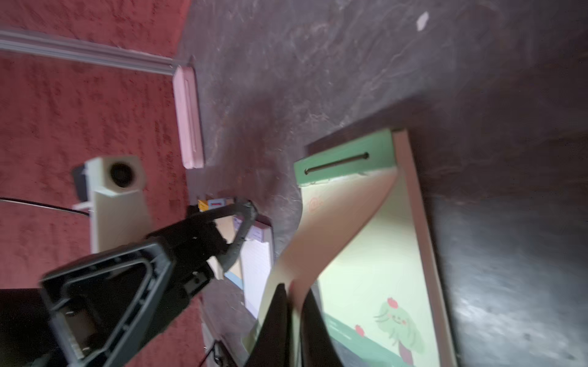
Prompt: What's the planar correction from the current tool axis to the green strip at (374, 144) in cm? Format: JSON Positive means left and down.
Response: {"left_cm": -4.7, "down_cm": -5.2}

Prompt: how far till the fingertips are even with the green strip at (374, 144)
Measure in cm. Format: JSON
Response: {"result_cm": 5.0}

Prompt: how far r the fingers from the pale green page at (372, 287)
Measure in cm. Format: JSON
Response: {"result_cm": 7.5}

